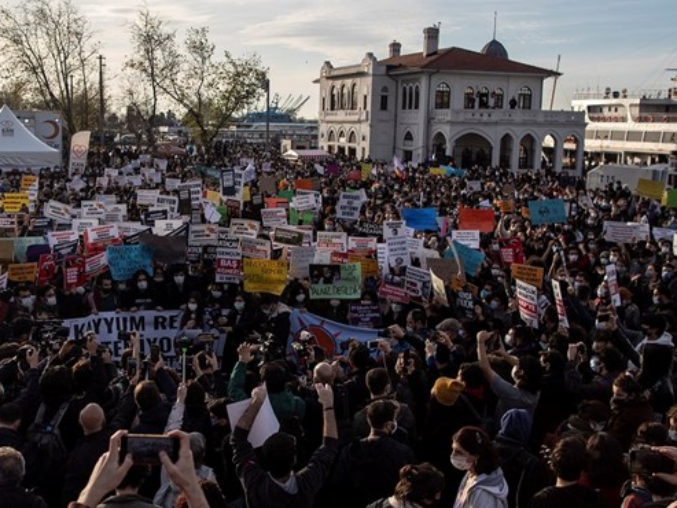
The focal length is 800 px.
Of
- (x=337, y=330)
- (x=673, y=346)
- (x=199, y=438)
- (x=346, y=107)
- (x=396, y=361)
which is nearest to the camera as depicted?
(x=199, y=438)

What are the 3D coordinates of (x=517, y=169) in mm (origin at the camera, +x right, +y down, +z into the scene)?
(12593, -5997, 58369)

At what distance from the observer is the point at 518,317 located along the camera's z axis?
11520 mm

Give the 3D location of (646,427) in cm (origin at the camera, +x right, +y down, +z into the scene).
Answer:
(180, 102, 490)

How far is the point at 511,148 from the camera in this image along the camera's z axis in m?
58.5

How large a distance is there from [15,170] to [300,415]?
81.6 ft

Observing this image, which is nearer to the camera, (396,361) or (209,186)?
(396,361)

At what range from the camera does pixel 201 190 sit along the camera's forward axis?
19260 mm

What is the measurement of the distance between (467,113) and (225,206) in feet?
127

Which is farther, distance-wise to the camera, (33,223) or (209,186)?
(209,186)

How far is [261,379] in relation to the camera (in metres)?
6.35

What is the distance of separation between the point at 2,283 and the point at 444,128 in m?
47.8

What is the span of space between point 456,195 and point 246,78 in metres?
30.3

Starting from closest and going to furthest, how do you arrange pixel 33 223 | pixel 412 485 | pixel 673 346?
1. pixel 412 485
2. pixel 673 346
3. pixel 33 223

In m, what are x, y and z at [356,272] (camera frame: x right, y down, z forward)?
(0.25, 0.27, 11.82)

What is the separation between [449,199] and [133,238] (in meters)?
13.5

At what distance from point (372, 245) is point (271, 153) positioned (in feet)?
139

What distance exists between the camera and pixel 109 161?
3738 centimetres

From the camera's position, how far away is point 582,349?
818 cm

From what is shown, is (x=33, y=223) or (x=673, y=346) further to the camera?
(x=33, y=223)

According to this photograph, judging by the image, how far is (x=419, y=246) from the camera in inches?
554

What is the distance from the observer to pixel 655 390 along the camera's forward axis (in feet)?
24.7

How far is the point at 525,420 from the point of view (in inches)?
211
